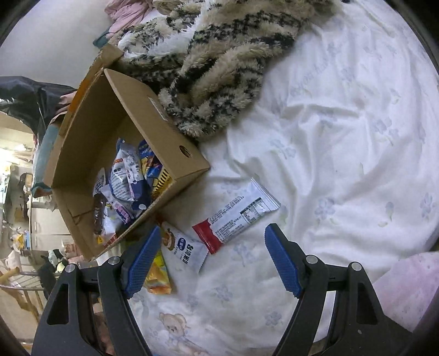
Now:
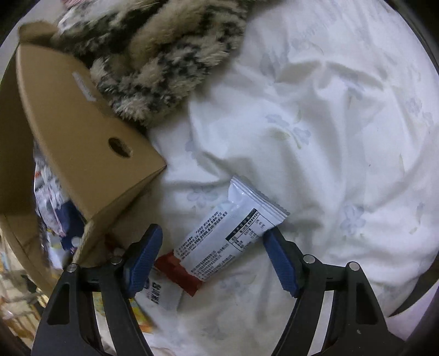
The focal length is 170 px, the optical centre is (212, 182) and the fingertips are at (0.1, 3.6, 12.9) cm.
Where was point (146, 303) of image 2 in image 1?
[176, 266]
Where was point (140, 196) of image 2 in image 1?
[189, 185]
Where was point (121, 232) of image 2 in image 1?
[171, 209]
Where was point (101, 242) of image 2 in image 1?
[153, 217]
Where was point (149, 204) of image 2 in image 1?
[195, 190]
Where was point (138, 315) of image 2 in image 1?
[164, 275]
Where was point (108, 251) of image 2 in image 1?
[157, 223]
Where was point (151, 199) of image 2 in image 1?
[197, 187]
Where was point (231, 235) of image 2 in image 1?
[243, 211]
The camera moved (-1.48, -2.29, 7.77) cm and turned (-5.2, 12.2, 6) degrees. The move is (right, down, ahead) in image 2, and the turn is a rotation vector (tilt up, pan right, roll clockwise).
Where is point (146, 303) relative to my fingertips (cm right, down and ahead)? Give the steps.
Match in image 1: (176, 266)
Lens distortion: too large to triangulate
Depth by eye ≈ 14.5 cm
Right of the camera ≈ -7.5 cm
Down from the camera ≈ 13.9 cm
Offset = (right, down, depth) - fingertips = (-7.5, 13.9, 14.5) - (0.1, 3.6, 12.9) = (-7.6, 10.3, 1.6) cm
Would the fingertips close on that exact spot? no
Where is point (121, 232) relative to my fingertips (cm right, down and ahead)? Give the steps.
Match in image 1: (171, 209)
Lens distortion: too large to triangulate
Depth by eye ≈ 14.9 cm
Right of the camera ≈ -9.3 cm
Down from the camera ≈ 5.1 cm
Offset = (right, down, depth) - fingertips = (-9.3, 5.1, 14.9) - (0.1, 3.6, 12.9) = (-9.4, 1.5, 2.0) cm
Would the fingertips close on that exact spot? no
